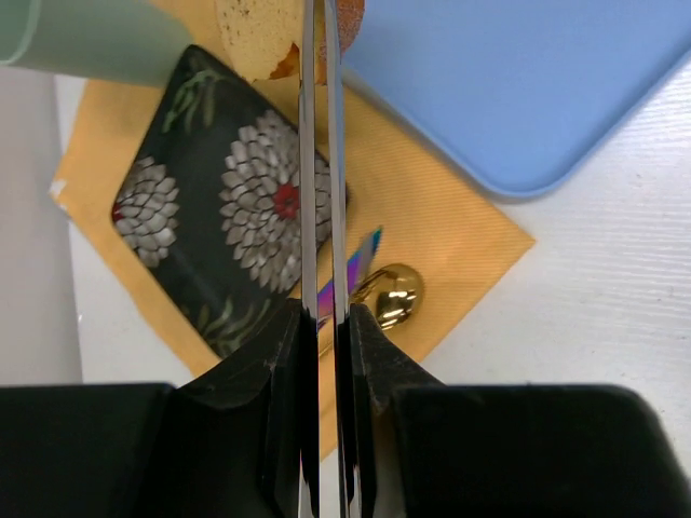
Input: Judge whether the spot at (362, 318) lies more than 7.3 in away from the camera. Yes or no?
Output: no
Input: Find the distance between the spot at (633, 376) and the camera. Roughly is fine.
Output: Somewhere near 9 in.
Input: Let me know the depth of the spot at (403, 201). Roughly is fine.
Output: 11 in, roughly.
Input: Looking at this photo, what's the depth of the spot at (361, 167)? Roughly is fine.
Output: 12 in, roughly.
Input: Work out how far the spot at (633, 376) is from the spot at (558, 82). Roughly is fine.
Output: Straight line: 7 in.
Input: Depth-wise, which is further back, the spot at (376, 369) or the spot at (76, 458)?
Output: The spot at (376, 369).
